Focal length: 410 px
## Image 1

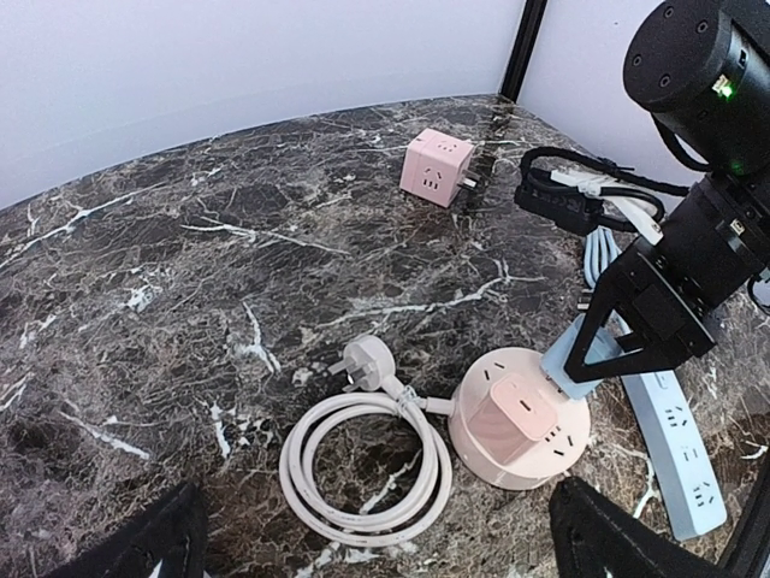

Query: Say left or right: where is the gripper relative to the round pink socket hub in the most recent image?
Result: left
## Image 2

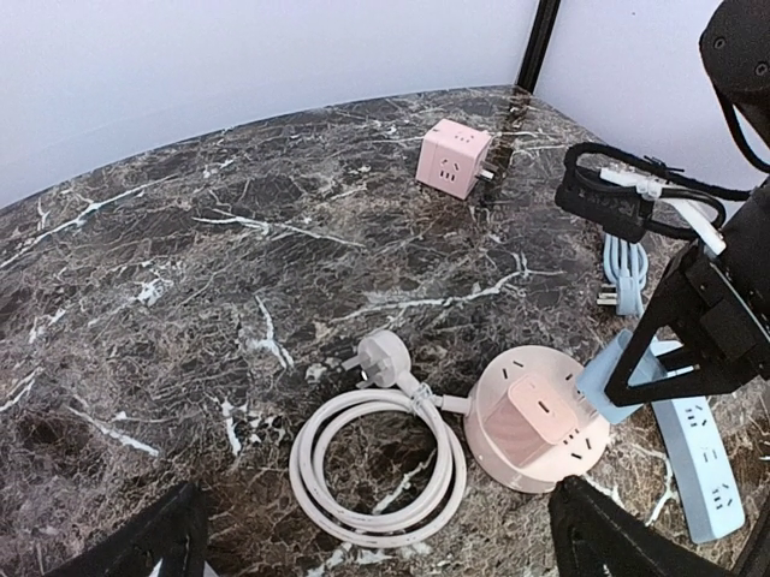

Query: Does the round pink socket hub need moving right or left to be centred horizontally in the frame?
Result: left
